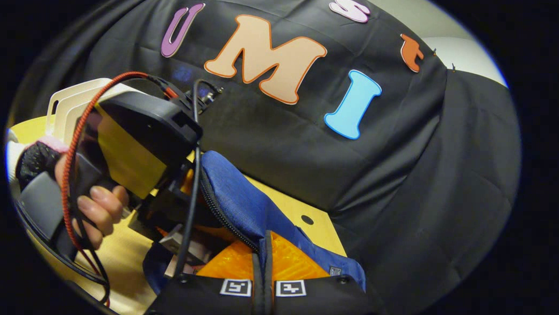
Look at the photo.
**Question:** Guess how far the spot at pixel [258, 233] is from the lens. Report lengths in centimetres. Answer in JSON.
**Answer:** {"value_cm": 10.8}

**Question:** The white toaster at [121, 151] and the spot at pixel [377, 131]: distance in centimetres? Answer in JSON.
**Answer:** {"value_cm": null}

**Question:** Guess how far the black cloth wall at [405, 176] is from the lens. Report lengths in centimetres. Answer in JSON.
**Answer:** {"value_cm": 65.8}

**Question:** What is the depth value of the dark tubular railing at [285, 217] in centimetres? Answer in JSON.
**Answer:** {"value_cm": null}

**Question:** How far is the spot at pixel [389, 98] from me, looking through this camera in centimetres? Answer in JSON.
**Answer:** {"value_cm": 57.0}

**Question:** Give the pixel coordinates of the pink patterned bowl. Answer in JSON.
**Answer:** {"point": null}

